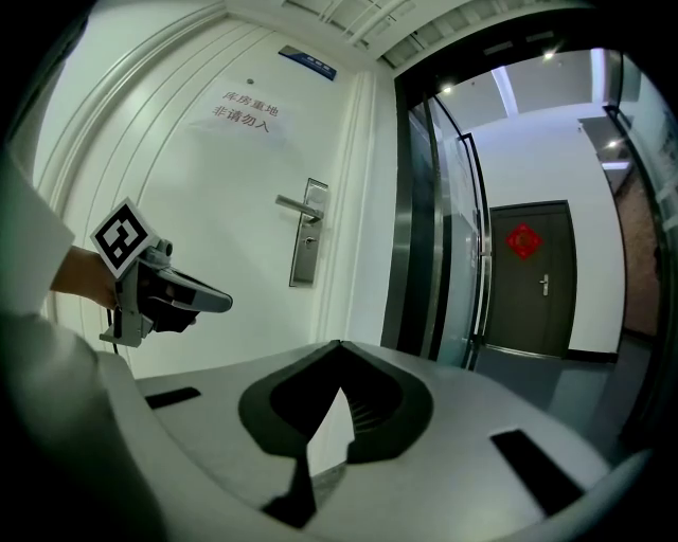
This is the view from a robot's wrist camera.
The surface at (x=434, y=230) lies at a distance from the surface at (x=489, y=294) of about 79 centimetres.
From the lens, the surface at (x=277, y=311) is about 40 centimetres away.
The surface at (x=358, y=160) sits 50 centimetres from the camera.
Looking through the camera, the surface at (x=461, y=271) is about 71 centimetres away.
The estimated distance from the surface at (x=277, y=311) to the surface at (x=461, y=271) is 85 centimetres.
